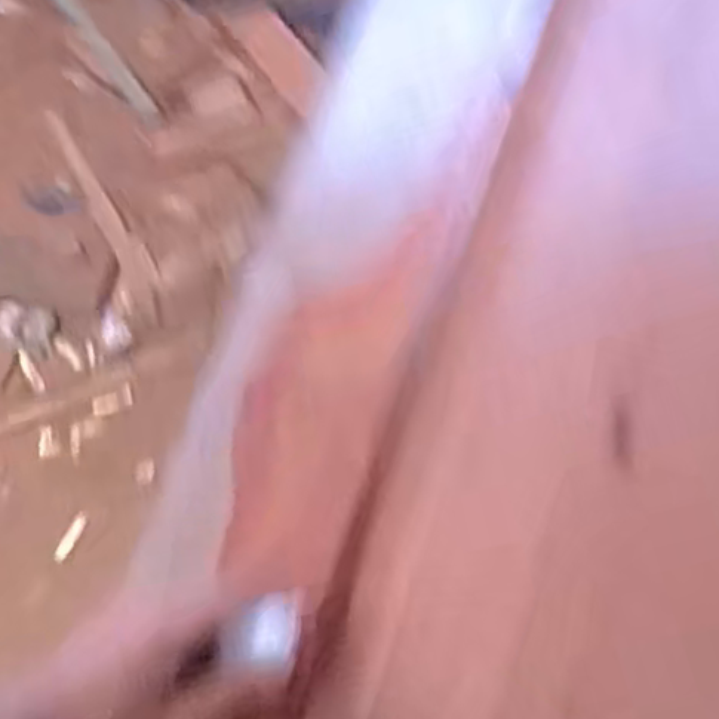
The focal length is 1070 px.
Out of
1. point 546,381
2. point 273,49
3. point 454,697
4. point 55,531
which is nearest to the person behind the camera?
point 454,697

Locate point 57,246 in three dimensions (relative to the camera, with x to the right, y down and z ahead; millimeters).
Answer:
(-503, -188, 1727)

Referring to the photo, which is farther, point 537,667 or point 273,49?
point 273,49

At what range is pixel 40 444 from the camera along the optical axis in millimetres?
1559

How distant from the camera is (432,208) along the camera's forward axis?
2.142ft

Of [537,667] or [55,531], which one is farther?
[55,531]

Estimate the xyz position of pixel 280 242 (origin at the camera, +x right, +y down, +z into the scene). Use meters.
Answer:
(-0.049, -0.070, 0.645)

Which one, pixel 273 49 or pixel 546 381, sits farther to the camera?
pixel 273 49

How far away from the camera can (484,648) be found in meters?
0.569

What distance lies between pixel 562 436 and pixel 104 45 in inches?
60.24

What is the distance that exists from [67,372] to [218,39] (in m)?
0.662

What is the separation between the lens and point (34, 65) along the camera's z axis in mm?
1909

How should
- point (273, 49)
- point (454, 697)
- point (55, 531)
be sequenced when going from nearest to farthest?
1. point (454, 697)
2. point (55, 531)
3. point (273, 49)

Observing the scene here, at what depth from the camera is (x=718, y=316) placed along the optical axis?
29.20 inches

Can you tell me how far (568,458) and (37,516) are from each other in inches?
43.16

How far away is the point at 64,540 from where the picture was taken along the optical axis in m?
1.518

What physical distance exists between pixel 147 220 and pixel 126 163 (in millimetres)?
128

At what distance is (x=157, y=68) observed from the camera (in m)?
1.871

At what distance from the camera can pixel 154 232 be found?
1.729 m

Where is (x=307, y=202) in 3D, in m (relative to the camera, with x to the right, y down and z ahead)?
(-0.033, -0.094, 0.649)

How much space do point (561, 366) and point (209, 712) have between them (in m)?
0.368

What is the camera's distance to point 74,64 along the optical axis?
1.897 metres

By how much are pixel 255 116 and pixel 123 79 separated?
10.81 inches
